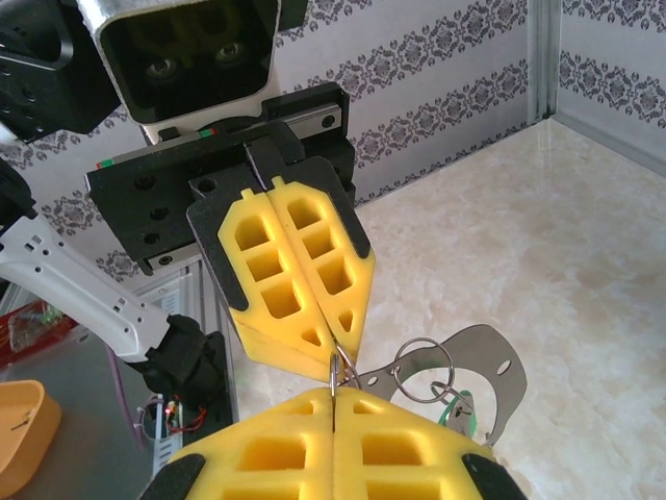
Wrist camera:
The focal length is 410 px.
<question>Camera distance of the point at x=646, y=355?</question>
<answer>Looks like 44.2 centimeters.</answer>
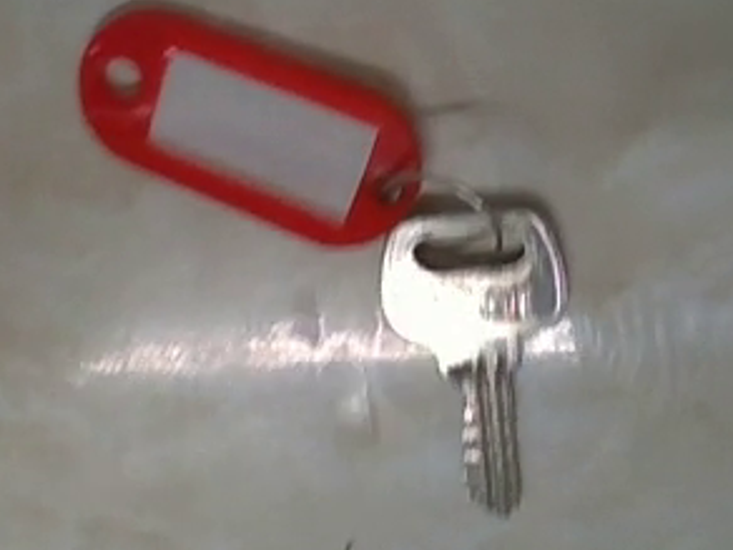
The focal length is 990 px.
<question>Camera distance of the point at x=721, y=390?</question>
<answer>Looks like 14.4 centimeters.</answer>
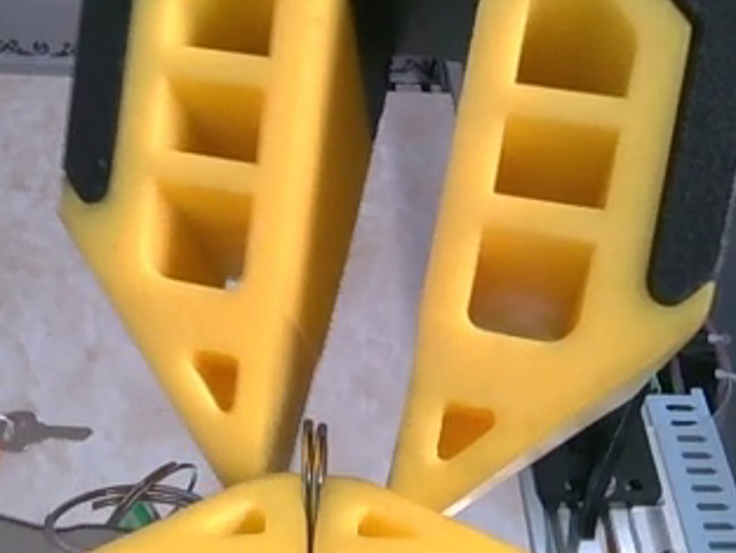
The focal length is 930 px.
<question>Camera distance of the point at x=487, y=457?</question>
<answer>Looks like 9.3 centimeters.</answer>
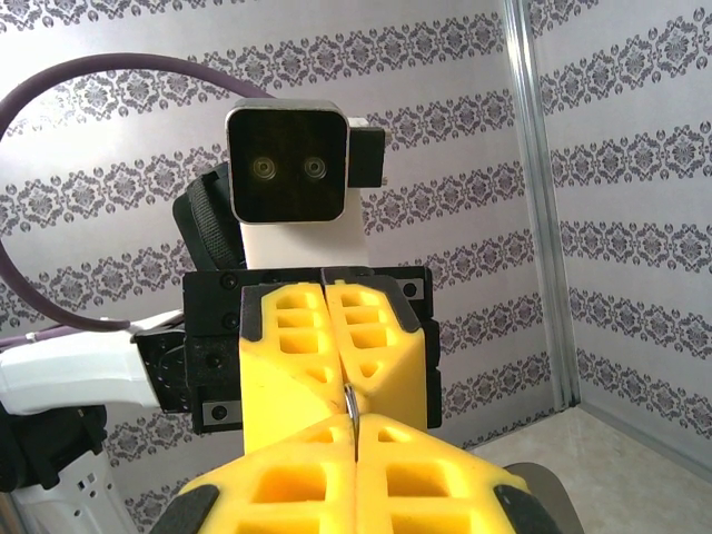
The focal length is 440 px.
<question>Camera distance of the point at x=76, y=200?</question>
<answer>Looks like 66.0 centimeters.</answer>
